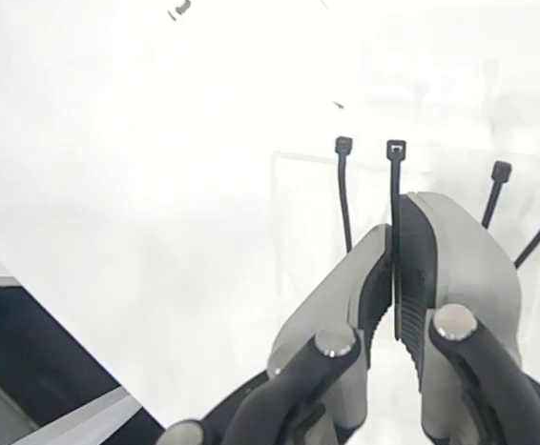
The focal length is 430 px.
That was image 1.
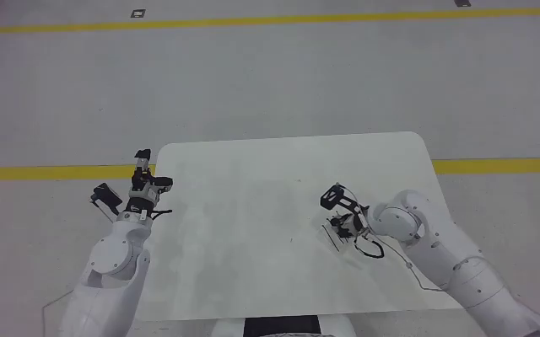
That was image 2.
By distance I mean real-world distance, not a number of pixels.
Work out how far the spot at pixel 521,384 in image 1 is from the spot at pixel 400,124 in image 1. approx 10.6 centimetres
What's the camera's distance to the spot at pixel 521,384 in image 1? I'd estimate 6.8 centimetres.
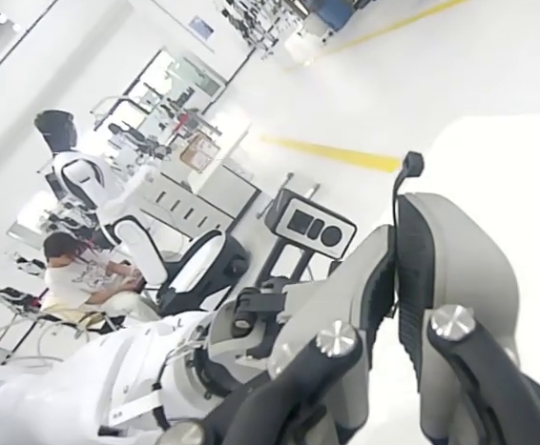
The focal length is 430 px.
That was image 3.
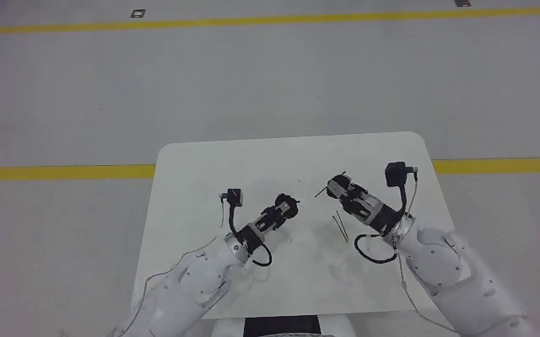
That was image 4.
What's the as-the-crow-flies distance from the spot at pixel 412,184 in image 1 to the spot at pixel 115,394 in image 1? Around 54.3 centimetres.
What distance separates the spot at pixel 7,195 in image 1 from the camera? Looks like 28.7 centimetres.
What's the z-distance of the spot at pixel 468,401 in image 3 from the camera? Looks like 7.3 centimetres.
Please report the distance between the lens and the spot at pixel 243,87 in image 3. I'd estimate 621.7 centimetres.
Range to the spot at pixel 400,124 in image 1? I'd say 15.0 centimetres.
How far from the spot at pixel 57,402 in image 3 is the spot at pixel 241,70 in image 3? Somewhere around 637.3 centimetres.
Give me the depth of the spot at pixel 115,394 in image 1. Somewhere near 59.4 centimetres.
